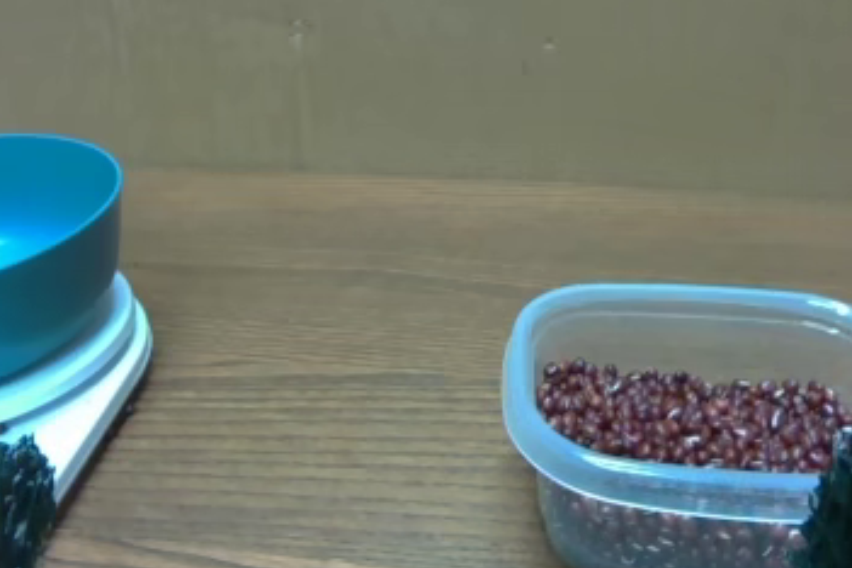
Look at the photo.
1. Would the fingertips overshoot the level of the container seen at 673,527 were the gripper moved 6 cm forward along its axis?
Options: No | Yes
No
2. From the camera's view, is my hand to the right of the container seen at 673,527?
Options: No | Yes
No
